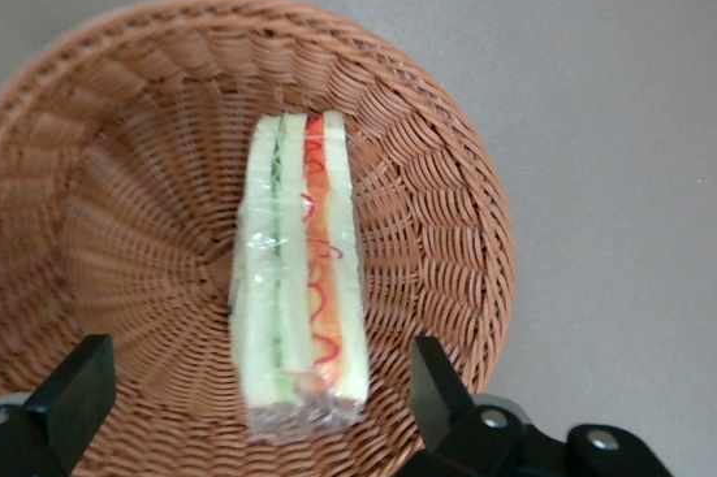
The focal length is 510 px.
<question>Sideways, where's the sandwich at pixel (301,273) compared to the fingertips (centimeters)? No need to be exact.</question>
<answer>1 cm right.</answer>
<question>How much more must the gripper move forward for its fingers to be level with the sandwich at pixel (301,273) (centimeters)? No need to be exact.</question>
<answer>Approximately 5 cm.</answer>
